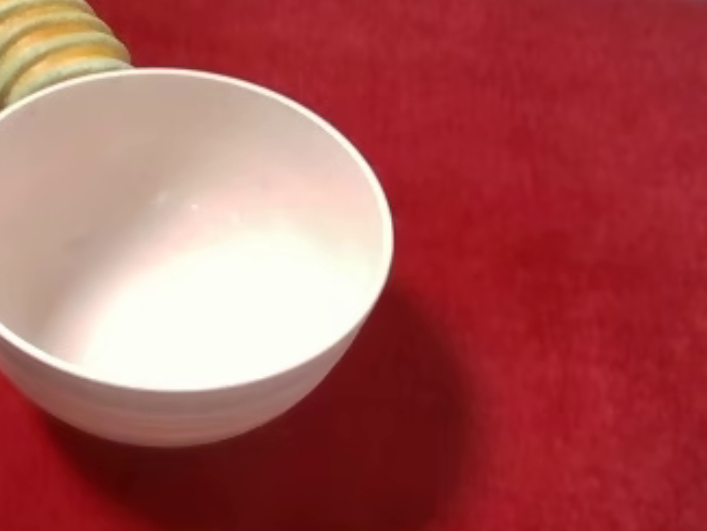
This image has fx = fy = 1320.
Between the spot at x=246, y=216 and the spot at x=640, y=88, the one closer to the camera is the spot at x=246, y=216.
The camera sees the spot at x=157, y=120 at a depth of 48.5 cm.
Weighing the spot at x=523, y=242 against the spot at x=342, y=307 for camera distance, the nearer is the spot at x=342, y=307.
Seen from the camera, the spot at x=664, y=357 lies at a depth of 52.1 cm.
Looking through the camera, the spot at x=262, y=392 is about 39.9 cm away.
